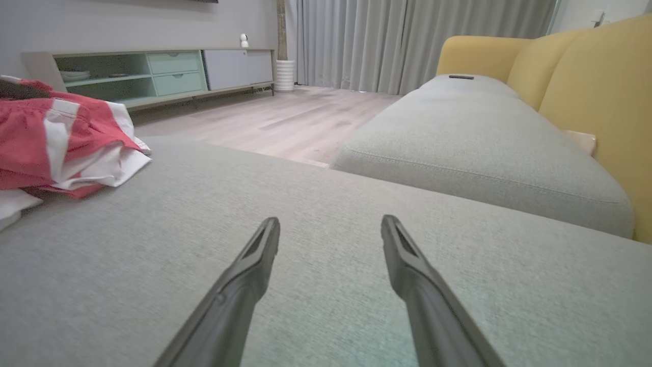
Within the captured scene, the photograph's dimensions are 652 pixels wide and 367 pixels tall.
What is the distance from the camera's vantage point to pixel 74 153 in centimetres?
24.8

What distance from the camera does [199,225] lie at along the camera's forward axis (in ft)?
0.697

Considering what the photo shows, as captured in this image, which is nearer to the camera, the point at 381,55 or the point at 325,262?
the point at 325,262

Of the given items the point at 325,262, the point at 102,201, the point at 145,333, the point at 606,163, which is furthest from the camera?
the point at 606,163

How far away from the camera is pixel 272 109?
2.396 metres

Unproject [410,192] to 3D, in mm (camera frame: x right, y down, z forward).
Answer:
(97, -13, 289)

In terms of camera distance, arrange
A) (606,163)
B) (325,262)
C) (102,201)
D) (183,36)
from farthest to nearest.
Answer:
(183,36) → (606,163) → (102,201) → (325,262)

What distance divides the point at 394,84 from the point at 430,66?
0.486 meters

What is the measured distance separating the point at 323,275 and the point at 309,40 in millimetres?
4242

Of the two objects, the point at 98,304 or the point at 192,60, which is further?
the point at 192,60

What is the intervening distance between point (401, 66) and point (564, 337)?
378.5 centimetres

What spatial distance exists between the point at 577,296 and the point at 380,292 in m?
0.132

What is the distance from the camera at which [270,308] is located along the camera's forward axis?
0.146 m

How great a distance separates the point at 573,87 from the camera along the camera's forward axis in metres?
0.840

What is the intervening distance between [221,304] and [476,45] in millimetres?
2855

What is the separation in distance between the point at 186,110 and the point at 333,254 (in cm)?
260.0

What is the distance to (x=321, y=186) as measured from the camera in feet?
0.947

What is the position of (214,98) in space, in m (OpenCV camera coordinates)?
(-1.247, -1.174, 2.760)

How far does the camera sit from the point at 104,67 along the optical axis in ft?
5.310

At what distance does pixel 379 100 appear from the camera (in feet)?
9.711

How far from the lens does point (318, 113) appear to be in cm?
229.8

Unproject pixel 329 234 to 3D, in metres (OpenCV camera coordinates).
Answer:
(0.002, 0.025, 0.205)
